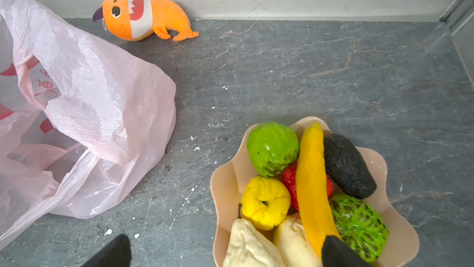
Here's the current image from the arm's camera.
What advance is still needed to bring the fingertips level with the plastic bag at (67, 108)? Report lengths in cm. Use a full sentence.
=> Counting only the direction the gripper points, the plastic bag is ahead of the jaw tips by 14.4 centimetres.
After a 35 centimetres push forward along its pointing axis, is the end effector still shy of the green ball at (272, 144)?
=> Nope
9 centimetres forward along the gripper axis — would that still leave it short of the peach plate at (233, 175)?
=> Yep
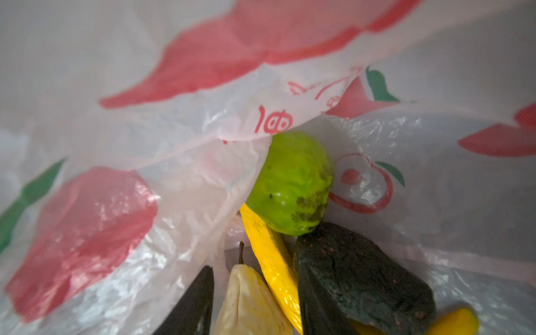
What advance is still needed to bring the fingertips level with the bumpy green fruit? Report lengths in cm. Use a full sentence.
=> Counting only the direction the gripper points, the bumpy green fruit is ahead of the jaw tips by 3.6 centimetres.
